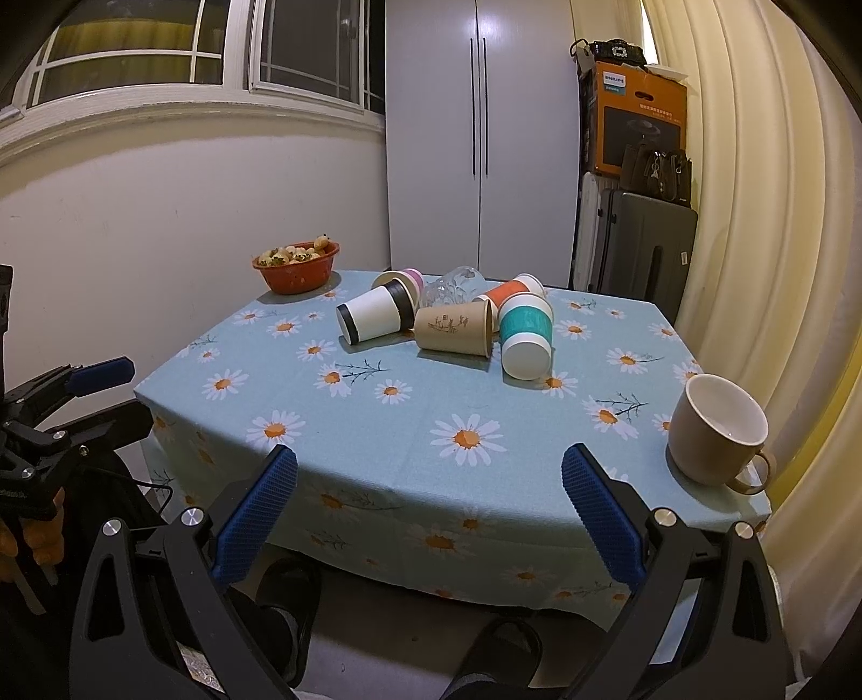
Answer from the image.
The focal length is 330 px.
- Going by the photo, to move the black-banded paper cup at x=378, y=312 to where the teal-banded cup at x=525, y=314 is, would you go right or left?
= right
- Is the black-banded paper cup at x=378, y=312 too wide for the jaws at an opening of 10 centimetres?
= nope
